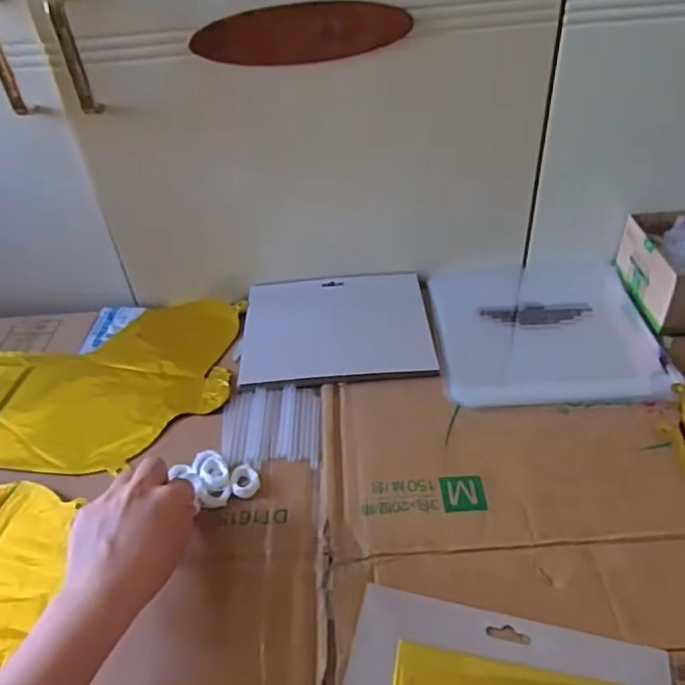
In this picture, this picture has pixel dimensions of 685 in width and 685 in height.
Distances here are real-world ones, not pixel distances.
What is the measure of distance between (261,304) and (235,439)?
19.2 centimetres

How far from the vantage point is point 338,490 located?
494mm

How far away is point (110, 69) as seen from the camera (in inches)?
21.80

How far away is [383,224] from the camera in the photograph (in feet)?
2.346

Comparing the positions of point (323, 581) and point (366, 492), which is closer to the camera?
point (323, 581)

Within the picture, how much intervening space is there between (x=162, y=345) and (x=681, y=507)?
1.671ft

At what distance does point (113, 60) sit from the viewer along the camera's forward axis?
55.2 centimetres

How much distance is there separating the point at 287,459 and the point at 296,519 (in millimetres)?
59

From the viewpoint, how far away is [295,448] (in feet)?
1.735

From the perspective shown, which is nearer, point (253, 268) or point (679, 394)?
point (679, 394)

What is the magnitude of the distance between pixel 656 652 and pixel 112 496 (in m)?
0.368

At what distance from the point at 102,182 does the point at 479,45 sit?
0.431 meters

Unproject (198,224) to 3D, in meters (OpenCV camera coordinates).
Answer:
(-0.161, -0.132, 0.675)

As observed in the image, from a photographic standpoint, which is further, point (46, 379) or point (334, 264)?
point (334, 264)

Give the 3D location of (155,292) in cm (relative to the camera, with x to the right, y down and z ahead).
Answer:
(-21.8, -5.8, 70.6)

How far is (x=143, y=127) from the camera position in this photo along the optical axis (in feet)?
1.976

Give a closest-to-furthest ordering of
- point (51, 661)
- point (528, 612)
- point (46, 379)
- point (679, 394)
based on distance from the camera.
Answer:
point (51, 661) → point (528, 612) → point (679, 394) → point (46, 379)

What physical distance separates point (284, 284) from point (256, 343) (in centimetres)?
9.9

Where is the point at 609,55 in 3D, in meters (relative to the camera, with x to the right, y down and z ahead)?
(0.289, -0.311, 0.655)

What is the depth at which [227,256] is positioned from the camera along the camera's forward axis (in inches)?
27.48

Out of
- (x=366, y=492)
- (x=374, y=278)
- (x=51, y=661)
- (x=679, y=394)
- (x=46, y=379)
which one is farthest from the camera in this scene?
(x=374, y=278)

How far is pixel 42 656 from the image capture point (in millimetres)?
334

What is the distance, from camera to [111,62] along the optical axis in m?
0.551
